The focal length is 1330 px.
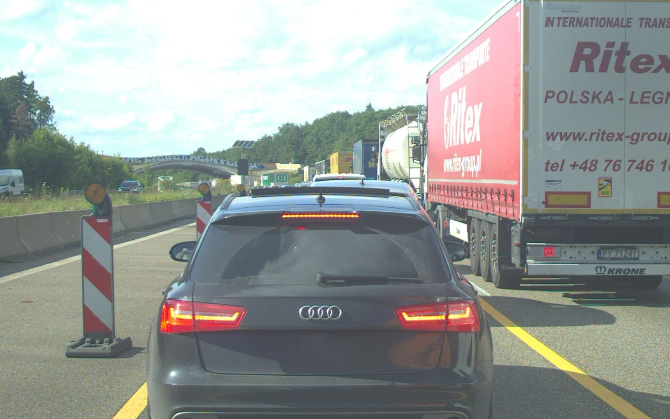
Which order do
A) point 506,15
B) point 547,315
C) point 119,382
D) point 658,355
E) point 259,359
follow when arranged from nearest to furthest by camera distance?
point 259,359 < point 119,382 < point 658,355 < point 547,315 < point 506,15

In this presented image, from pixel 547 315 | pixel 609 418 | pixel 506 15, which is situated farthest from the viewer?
pixel 506 15

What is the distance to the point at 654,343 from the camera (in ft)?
42.7

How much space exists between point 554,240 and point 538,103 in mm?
1808

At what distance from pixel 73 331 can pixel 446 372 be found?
7830 millimetres

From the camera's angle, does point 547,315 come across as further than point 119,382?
Yes

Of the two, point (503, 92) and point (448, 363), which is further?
point (503, 92)

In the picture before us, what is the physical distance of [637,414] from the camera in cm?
893

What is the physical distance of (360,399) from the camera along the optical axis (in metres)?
6.37

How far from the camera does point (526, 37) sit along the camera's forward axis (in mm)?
16609

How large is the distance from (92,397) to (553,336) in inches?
217

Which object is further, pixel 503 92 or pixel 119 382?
pixel 503 92

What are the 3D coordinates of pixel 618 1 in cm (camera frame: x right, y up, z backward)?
(344, 250, -1614)

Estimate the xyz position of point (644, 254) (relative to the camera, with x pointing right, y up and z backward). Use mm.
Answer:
(3876, -562, -16699)

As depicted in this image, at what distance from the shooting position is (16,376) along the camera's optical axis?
10.5 meters

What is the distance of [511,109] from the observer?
18.1 meters

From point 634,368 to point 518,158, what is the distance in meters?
6.78

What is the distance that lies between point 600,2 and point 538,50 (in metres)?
1.05

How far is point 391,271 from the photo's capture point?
661 cm

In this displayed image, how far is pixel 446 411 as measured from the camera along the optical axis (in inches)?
254

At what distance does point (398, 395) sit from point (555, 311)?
33.2 ft

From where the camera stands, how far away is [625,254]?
16.7 m

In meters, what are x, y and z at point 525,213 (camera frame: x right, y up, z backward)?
(2.36, -0.05, -16.53)
